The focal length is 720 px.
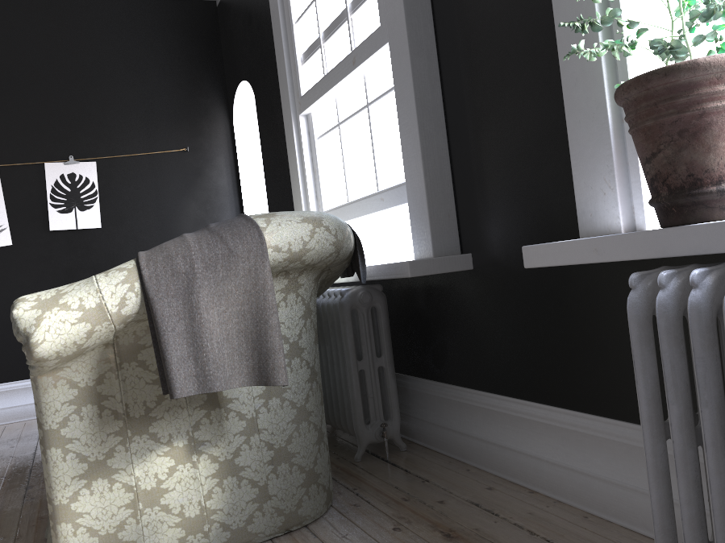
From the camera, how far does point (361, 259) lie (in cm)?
290

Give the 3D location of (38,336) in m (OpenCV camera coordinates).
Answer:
(-0.91, 0.18, 2.03)

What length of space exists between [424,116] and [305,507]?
1.63 m

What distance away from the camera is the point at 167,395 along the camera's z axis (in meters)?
2.34

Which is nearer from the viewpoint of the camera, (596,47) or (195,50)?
(596,47)

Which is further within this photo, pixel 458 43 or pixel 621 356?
pixel 458 43

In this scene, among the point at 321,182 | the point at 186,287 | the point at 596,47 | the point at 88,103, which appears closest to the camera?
the point at 596,47

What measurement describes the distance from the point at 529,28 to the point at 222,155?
4549 mm

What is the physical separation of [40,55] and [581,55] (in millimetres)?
5473

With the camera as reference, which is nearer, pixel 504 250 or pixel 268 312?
pixel 268 312

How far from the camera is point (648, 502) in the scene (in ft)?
6.95

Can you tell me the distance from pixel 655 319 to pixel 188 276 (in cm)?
139

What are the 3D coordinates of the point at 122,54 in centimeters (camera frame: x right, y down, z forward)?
(-209, -190, 630)

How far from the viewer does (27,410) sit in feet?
19.2

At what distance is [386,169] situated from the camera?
11.7ft

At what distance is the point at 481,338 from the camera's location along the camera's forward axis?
2.97 meters

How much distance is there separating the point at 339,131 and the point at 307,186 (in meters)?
0.53

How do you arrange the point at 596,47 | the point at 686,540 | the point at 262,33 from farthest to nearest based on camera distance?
the point at 262,33, the point at 596,47, the point at 686,540

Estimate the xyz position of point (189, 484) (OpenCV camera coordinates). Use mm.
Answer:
(-569, 703, 2366)

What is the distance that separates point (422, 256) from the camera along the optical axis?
307 centimetres

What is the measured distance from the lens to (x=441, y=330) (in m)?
3.28

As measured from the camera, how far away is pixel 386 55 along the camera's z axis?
11.2ft

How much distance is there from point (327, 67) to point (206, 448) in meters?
2.38
